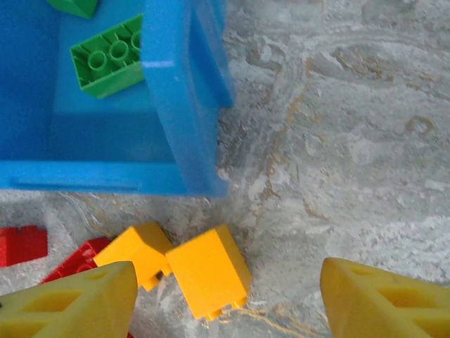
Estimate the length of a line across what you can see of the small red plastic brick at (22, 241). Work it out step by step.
Physical span ≈ 2.3 cm
Opposite edges: (21, 227), (24, 261)
Apparent span = √((24 − 21)² + (261 − 227)²) = 34 px
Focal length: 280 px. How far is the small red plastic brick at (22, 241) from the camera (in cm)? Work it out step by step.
Depth = focal length × physical span / apparent span = 280 × 2.3 / 34 = 18.9 cm
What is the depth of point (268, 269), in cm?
17.0
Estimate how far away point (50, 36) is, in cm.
20.2
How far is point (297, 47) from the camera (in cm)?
18.0
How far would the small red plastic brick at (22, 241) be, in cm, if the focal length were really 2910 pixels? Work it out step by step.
Depth = focal length × physical span / apparent span = 2910 × 2.3 / 34 = 196.9 cm
